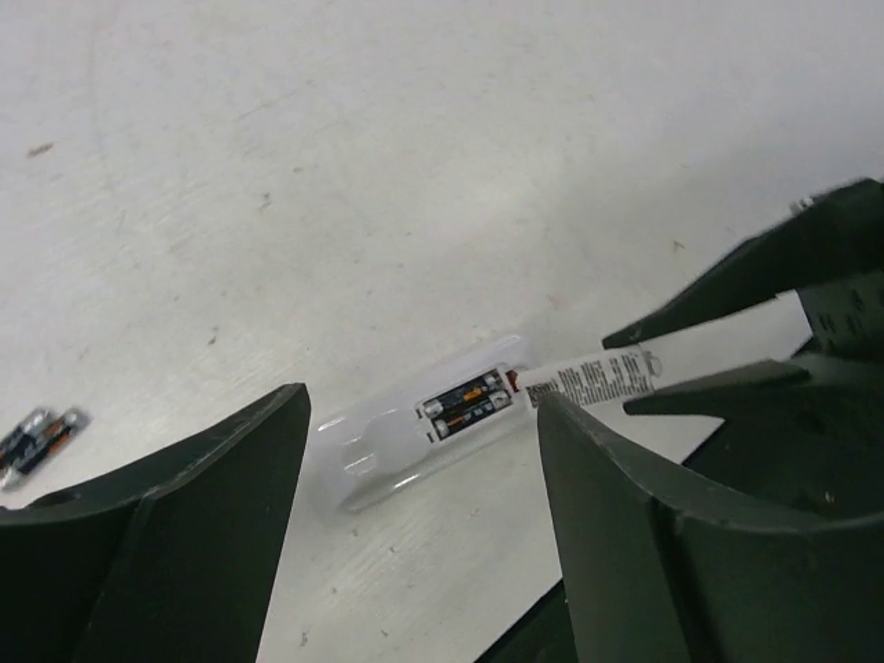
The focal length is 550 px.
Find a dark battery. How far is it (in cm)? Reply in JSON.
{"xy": [471, 392], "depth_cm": 28.5}
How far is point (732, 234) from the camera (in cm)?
37.2
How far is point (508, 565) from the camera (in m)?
0.291
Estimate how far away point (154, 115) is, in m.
0.292
